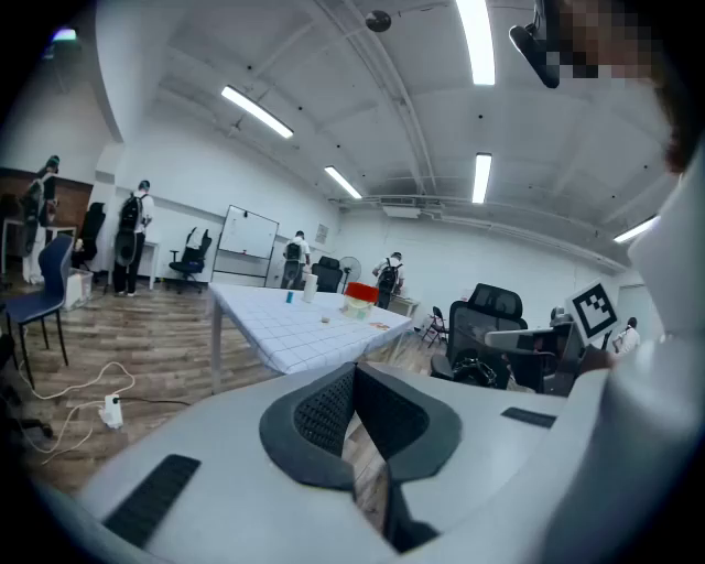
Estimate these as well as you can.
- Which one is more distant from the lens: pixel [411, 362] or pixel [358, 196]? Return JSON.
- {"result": "pixel [358, 196]"}
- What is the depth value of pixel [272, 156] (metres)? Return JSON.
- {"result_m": 3.01}
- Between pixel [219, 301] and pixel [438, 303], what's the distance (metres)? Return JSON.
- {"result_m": 4.14}
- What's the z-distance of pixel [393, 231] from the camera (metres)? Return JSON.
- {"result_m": 4.59}
